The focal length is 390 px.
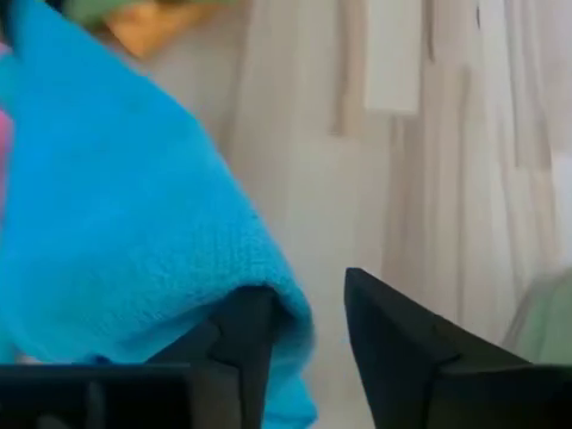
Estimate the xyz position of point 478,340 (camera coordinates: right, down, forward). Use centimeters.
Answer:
(3.4, 2.2, 6.7)

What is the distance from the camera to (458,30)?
0.303 meters

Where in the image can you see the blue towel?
(138, 227)

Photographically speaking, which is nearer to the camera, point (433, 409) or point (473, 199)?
point (433, 409)

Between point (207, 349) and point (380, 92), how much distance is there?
261 mm

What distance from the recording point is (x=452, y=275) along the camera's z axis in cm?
24.4

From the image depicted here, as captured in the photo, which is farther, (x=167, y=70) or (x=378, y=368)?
(x=167, y=70)

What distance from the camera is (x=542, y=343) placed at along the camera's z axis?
22.2 centimetres

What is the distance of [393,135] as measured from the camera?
0.272 m

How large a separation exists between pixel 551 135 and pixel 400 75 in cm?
11.5

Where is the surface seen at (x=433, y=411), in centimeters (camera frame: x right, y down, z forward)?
(2.4, 3.2, 6.3)

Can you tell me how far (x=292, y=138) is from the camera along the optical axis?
0.880ft

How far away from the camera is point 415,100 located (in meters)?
0.282

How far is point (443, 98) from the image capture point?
0.930ft

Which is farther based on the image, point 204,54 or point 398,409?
point 204,54

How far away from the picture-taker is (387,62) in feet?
0.956

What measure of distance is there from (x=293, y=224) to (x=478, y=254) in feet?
0.395

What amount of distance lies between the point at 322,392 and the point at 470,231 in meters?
0.139
